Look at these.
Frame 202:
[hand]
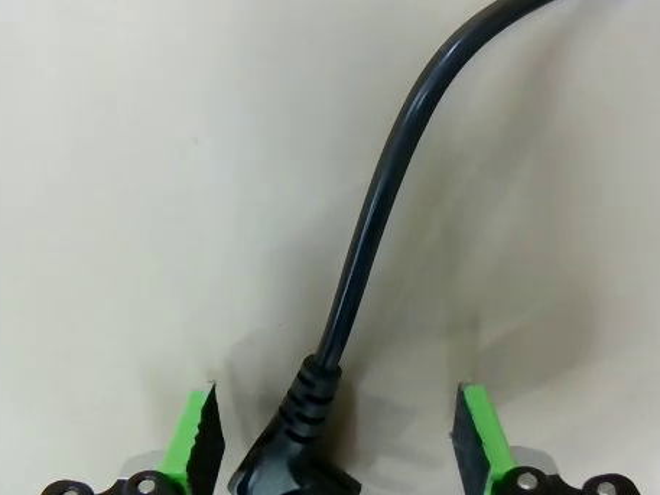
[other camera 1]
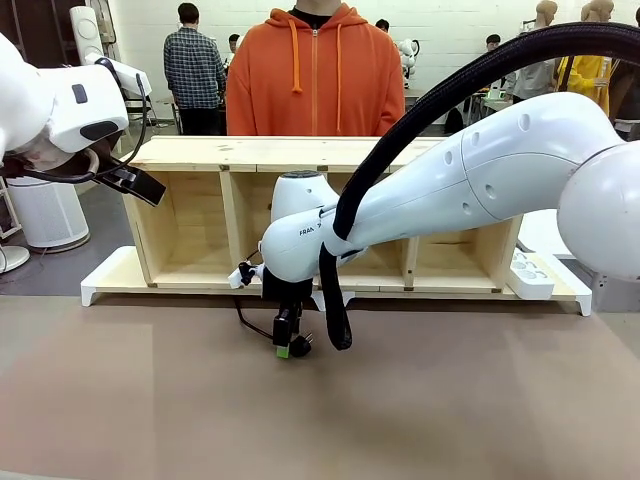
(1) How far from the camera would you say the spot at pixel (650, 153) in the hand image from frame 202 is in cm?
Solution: It's about 12.9 centimetres away.
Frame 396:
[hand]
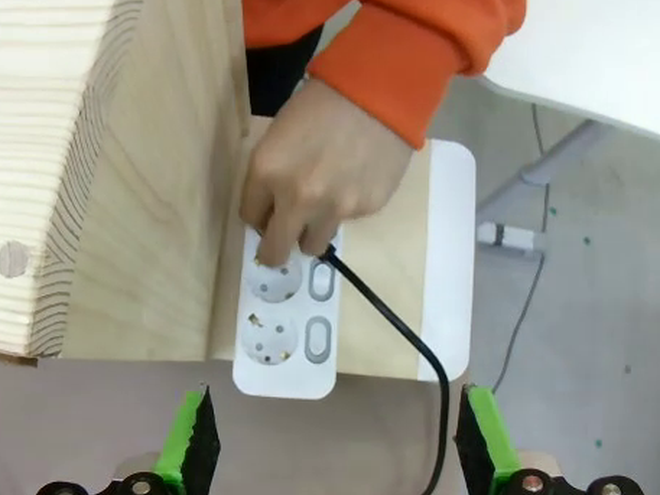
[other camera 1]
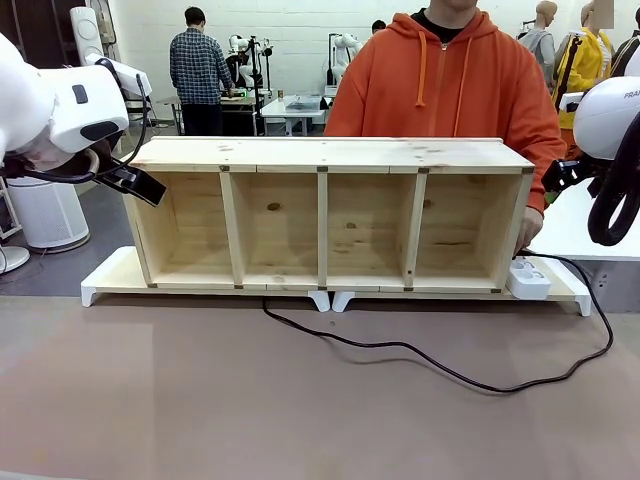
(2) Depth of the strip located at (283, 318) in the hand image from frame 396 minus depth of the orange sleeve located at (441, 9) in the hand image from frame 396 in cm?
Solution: The strip located at (283, 318) in the hand image from frame 396 sits 7.6 centimetres further back.
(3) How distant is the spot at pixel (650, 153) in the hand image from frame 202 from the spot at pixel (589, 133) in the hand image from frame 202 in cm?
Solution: 2.1 centimetres
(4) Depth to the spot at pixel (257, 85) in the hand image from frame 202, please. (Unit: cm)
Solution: Approximately 13.6 centimetres.
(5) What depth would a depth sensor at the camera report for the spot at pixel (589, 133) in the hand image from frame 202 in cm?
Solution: 13.0 centimetres from the camera.
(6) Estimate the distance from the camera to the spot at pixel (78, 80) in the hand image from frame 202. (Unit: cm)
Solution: 13.9 centimetres or so.
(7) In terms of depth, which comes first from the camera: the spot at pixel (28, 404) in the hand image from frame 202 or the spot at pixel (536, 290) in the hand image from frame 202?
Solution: The spot at pixel (536, 290) in the hand image from frame 202 is the nearer one.
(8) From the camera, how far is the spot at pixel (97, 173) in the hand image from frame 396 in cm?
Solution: 12.2 centimetres, roughly.
